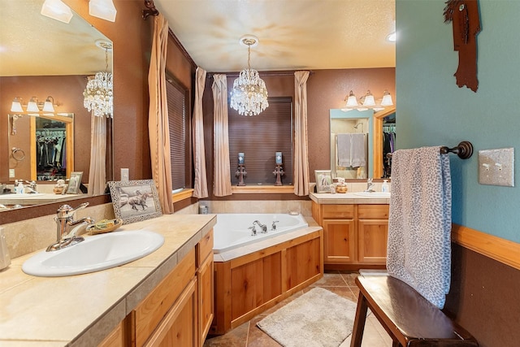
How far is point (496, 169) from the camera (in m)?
0.760
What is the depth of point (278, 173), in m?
3.264
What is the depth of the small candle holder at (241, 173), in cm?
330.5
